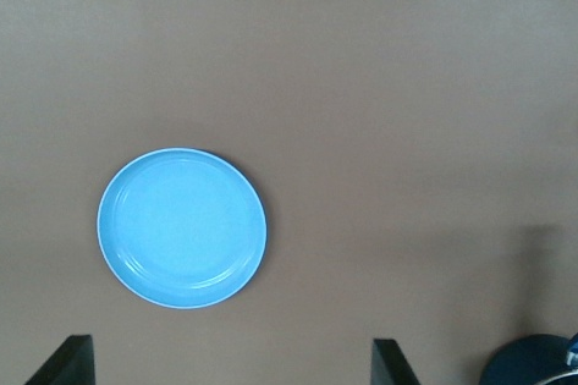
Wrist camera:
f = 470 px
Q: If this photo were rotated 360 degrees, which side would the blue plate near column 182, row 215 be on, left or right?
A: Left
Q: To slide the blue plate near column 182, row 215 away from the centre of the photo, which side of it should I push, right or left?
A: Right
